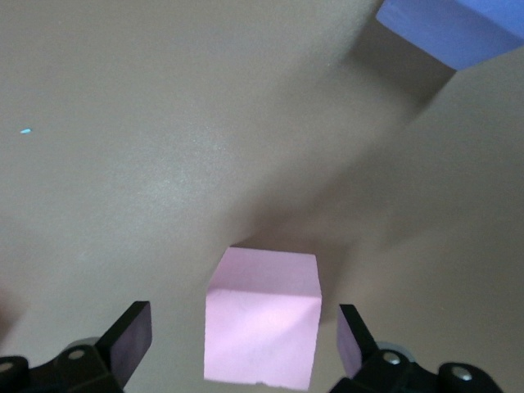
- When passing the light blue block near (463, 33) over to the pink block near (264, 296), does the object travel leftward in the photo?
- yes
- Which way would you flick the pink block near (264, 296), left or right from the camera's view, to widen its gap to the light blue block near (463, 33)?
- left
